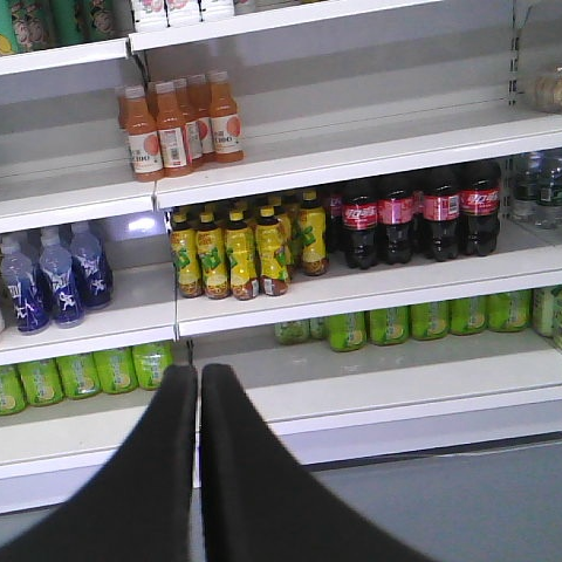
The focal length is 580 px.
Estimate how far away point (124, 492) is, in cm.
7.2
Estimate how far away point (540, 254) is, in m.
1.162
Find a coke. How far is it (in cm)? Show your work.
Position in the image: (358, 198)
Edge pixels: (344, 224), (376, 223)
Apparent span = sqrt((376 - 344)^2 + (224 - 223)^2) = 32 px
Real span: about 7.3 cm
Distance = focal length * real span / apparent span = 580 * 7.3 / 32 = 132.3 cm
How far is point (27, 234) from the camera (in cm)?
133.9
